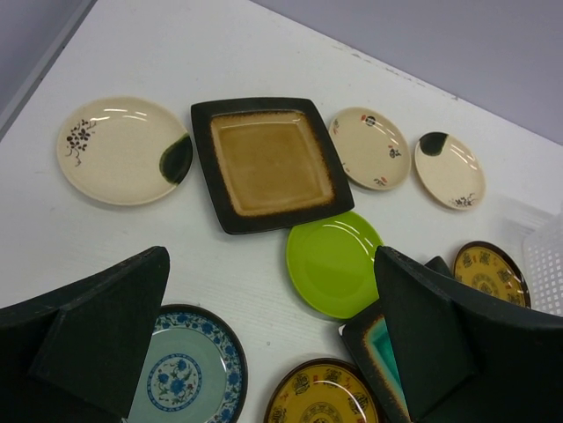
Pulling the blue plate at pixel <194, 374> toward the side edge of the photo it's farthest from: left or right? right
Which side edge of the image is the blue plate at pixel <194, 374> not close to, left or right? right
